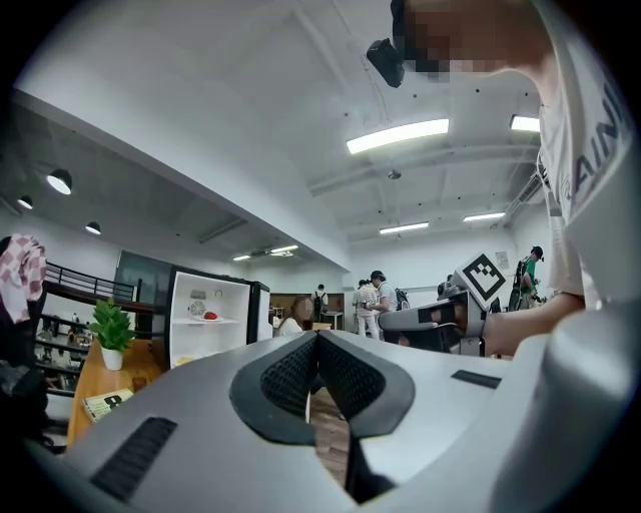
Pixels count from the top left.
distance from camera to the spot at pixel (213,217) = 308.1cm
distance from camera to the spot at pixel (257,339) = 69.7cm
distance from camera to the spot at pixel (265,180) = 198.5cm
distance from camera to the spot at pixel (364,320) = 337.8cm
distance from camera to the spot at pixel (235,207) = 157.7cm
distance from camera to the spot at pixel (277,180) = 222.6cm
